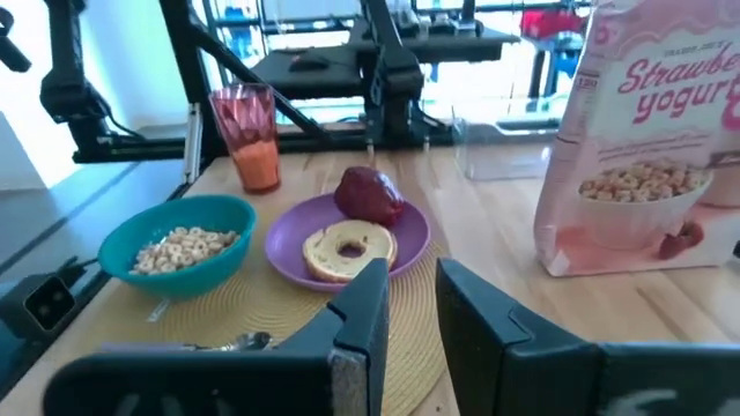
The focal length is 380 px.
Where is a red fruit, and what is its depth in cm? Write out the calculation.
Pixel: (368, 200)
Endpoints: (338, 187), (403, 202)
Size in pixels = √((403 - 338)² + (202 - 187)²) = 67 px
Real size ≈ 8.4 cm
Distance = focal length × real size / size in pixels = 380 × 8.4 / 67 = 47.6 cm
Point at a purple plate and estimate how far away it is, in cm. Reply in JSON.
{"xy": [315, 214], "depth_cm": 50.8}
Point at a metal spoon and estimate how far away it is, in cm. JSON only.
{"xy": [250, 340], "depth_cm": 34.5}
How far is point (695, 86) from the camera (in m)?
0.300
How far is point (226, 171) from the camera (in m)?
0.682
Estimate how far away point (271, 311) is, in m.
0.385
